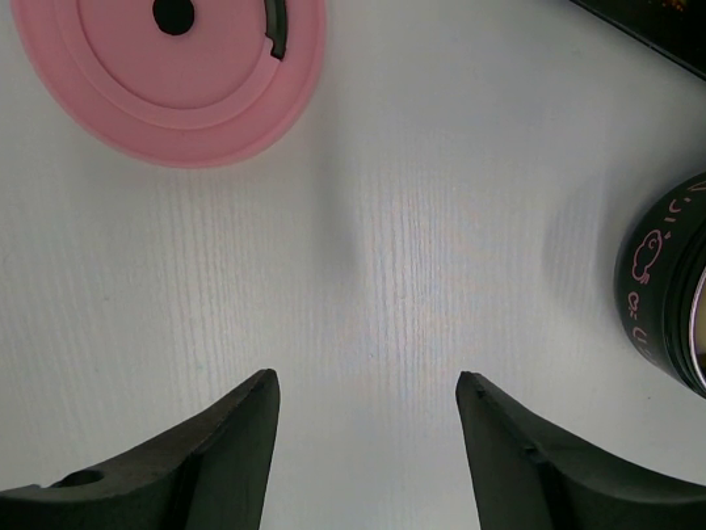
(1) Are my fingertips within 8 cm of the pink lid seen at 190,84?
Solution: no
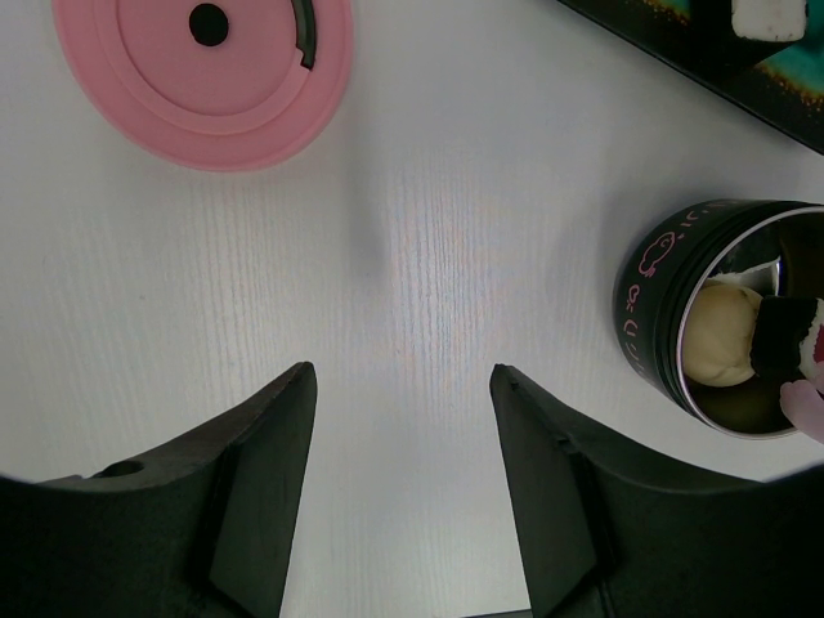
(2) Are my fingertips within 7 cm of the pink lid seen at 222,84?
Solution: no
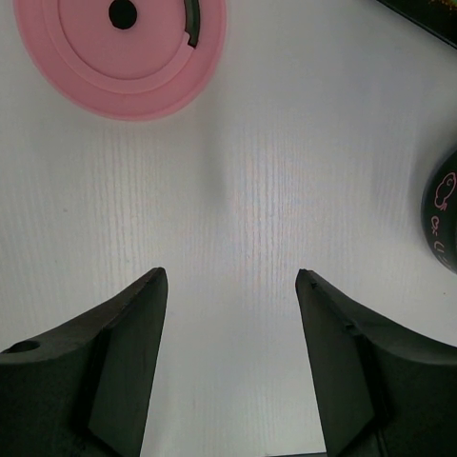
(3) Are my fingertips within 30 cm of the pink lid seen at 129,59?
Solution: yes
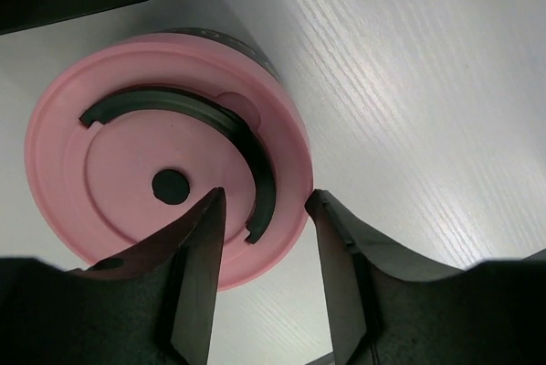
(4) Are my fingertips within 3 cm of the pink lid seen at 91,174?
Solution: no
